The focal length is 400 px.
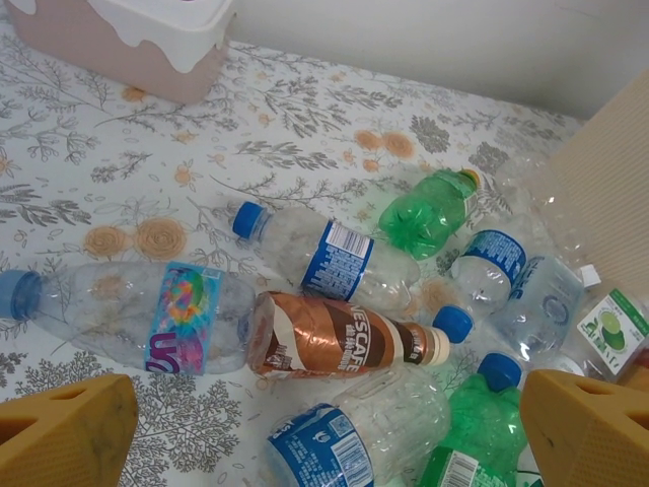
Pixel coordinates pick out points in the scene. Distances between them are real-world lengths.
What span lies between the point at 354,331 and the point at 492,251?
0.171 metres

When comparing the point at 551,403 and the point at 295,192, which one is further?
the point at 295,192

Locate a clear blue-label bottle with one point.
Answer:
[330, 258]

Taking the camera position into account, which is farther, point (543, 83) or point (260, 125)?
point (543, 83)

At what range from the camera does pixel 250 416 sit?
287mm

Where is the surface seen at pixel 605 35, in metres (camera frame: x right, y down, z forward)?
(0.421, -0.308, 0.583)

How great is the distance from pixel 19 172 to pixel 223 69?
9.10 inches

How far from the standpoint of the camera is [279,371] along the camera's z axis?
26.7 cm

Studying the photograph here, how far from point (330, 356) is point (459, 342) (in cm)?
13.6

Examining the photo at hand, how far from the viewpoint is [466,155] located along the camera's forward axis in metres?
0.513

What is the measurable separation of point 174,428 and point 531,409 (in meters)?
0.247

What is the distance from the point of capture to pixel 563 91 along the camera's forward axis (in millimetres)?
668

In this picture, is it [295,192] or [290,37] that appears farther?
[290,37]

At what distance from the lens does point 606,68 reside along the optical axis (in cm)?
63.5

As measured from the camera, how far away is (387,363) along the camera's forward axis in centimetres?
30.0

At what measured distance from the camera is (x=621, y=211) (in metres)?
0.407

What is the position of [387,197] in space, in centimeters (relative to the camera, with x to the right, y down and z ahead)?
(7.4, -5.0, 43.4)

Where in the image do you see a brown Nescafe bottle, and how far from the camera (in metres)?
(345, 340), 0.275 metres

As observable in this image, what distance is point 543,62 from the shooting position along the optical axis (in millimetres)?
612
